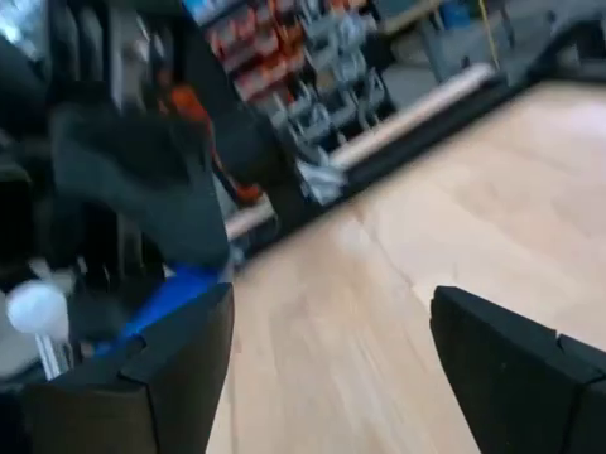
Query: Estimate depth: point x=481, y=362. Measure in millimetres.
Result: 81
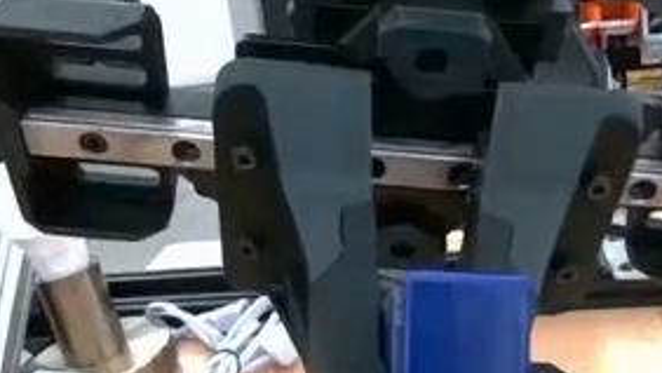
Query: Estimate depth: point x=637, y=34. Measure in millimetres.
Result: 1982
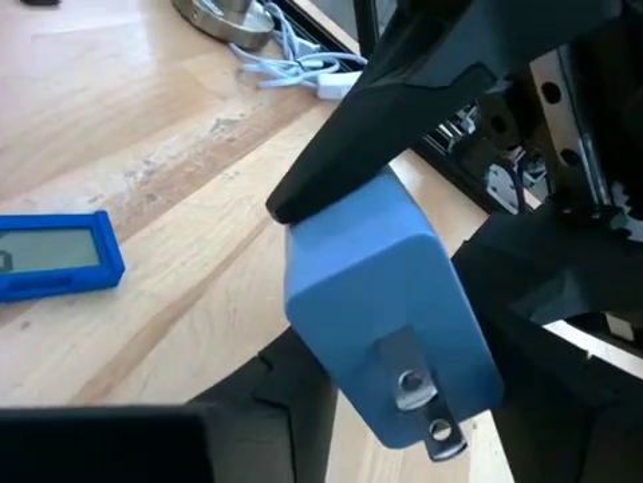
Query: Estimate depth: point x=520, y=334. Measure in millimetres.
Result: 79
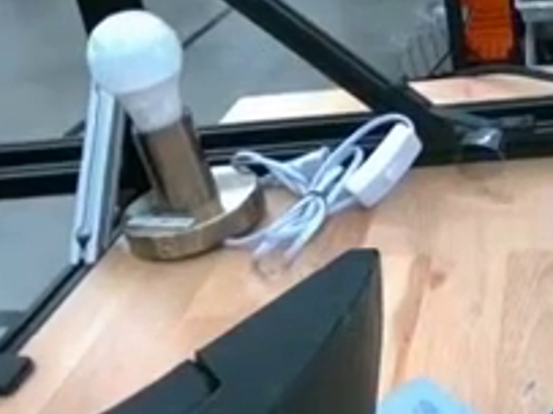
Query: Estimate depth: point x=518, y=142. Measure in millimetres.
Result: 617
